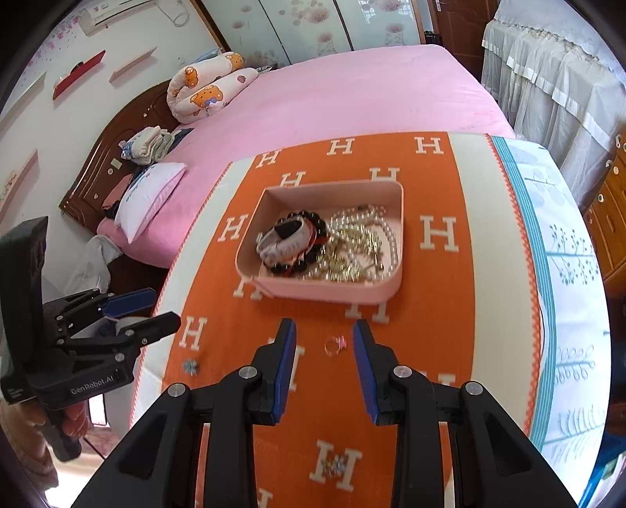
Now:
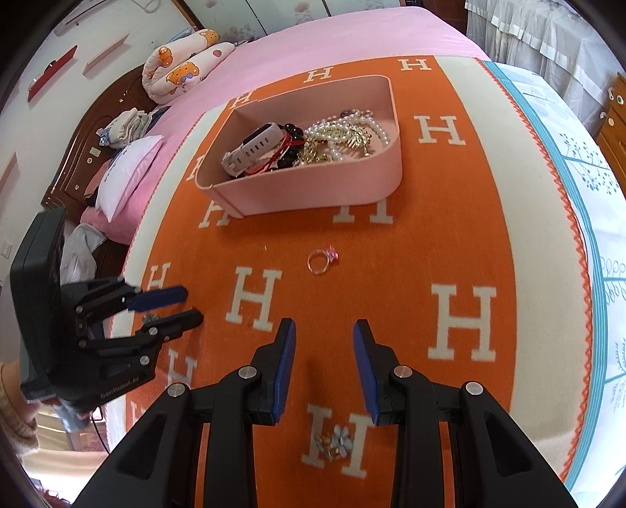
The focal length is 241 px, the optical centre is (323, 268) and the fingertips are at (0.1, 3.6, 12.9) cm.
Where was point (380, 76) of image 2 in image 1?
[394, 182]
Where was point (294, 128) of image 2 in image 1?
[318, 220]
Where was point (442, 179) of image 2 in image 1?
[433, 286]
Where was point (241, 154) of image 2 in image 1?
[276, 254]
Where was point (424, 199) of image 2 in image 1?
[415, 305]
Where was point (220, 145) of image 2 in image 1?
[254, 228]
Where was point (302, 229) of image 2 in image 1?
[321, 318]
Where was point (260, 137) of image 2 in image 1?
[292, 240]
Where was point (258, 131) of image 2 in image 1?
[289, 227]
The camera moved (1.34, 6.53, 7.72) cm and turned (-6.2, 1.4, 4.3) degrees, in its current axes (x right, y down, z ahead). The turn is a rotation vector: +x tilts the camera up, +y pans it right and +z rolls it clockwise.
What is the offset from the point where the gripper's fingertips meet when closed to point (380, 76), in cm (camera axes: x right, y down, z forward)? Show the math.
Same point in image 1: (394, 182)
Lens distortion: too large to triangulate
Depth ≈ 19.8 cm
Right of the camera ≈ 6.3 cm
Down from the camera ≈ -21.3 cm
Offset = (right, down, depth) - fingertips = (6.3, -21.3, 19.8) - (0.1, 3.6, 12.9) = (6.2, -24.9, 6.9) cm
Would the fingertips close on that exact spot? no
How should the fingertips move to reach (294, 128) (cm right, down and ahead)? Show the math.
Same point in image 1: (318, 220)
Lens distortion: too large to triangulate
Depth ≈ 25.7 cm
Right of the camera ≈ -3.6 cm
Down from the camera ≈ -17.2 cm
Offset = (right, down, depth) - fingertips = (-3.6, -17.2, 25.7) - (0.1, 3.6, 12.9) = (-3.7, -20.8, 12.8) cm
Would the fingertips close on that exact spot? no
